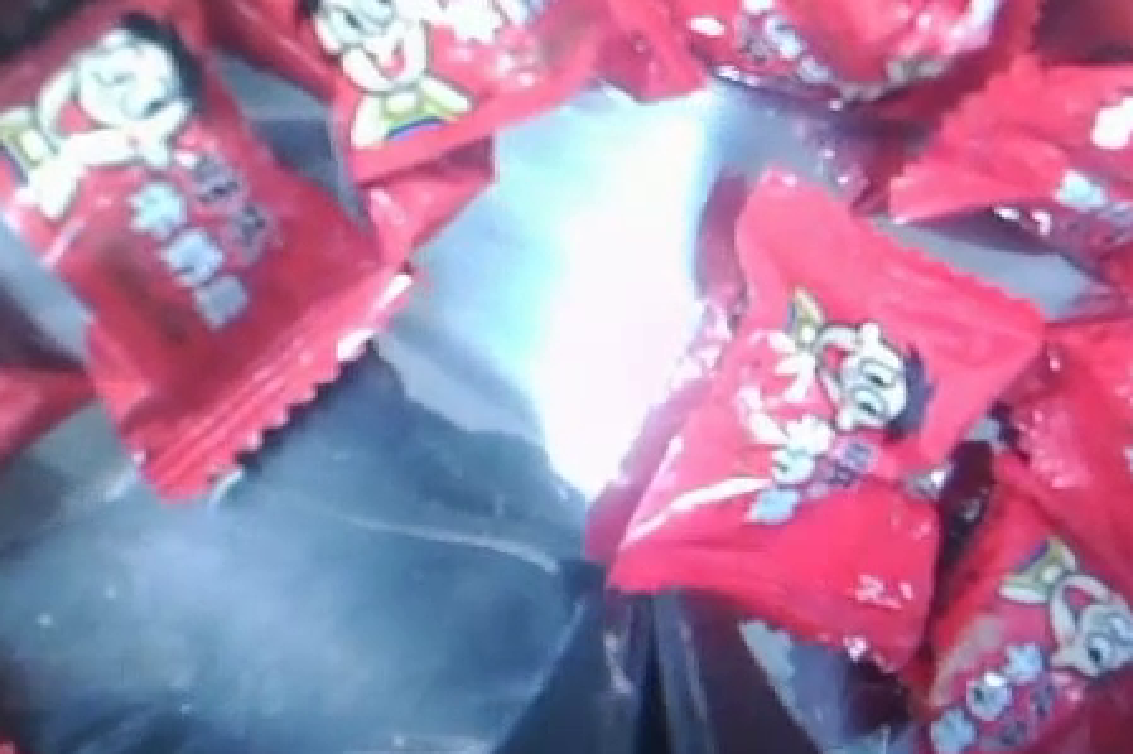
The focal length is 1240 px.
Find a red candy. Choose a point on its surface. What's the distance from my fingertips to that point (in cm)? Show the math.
Where the fingertips would meet: pixel (655, 686), depth ≈ 12.0 cm
Red candy: pixel (230, 288), depth ≈ 10.0 cm
Ahead = object depth - fingertip depth = 10.0 - 12.0 = -2.0 cm
Right of the fingertips ≈ -3.4 cm
Down from the fingertips ≈ -3.7 cm
Total distance = sqrt(ahead^2 + right^2 + down^2) = sqrt((-2.0)^2 + (-3.4)^2 + (-3.7)^2) = 5.4 cm
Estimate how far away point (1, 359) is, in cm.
9.4
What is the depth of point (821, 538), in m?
0.115
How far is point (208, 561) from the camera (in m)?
0.111
